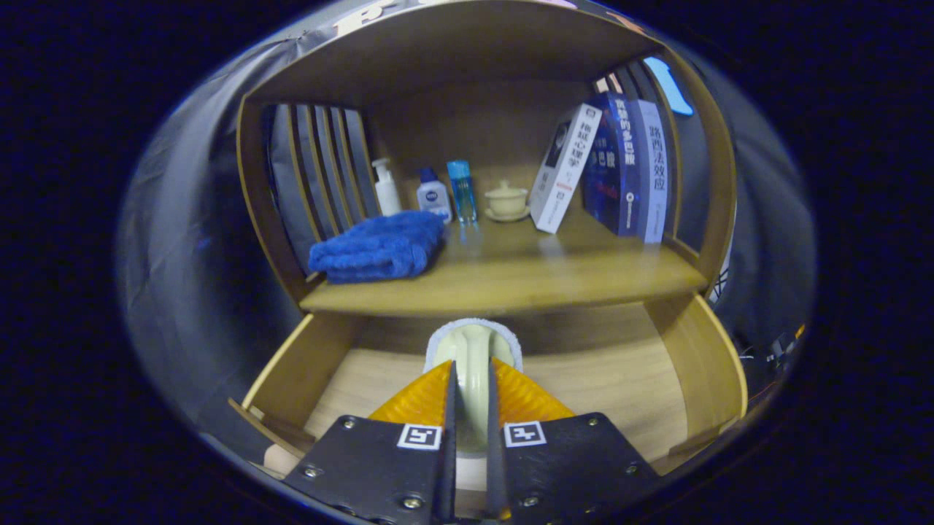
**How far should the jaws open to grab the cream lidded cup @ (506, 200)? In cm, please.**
7.4 cm

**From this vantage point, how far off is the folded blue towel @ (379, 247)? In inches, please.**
10.9 in

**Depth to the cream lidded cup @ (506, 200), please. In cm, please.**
39.6 cm

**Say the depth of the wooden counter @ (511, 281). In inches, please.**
10.1 in

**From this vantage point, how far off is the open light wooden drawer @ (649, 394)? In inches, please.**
7.6 in

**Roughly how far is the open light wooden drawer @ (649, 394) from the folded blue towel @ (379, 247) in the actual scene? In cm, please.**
40.2 cm

